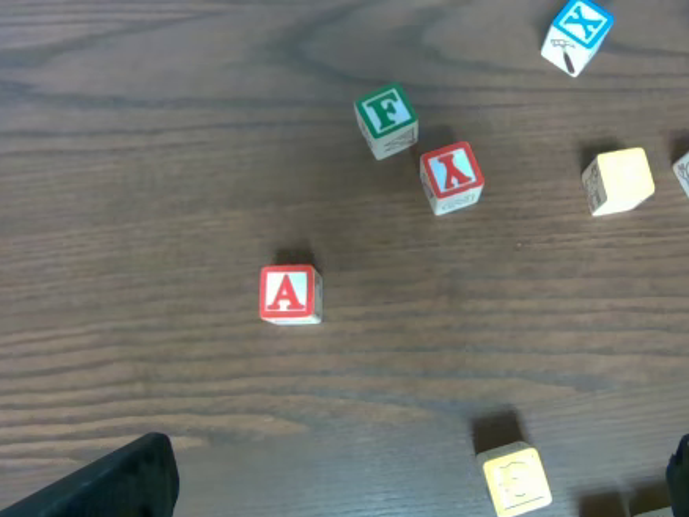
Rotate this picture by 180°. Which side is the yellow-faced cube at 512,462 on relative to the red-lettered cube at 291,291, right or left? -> left
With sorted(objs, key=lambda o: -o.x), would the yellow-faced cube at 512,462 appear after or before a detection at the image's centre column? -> before
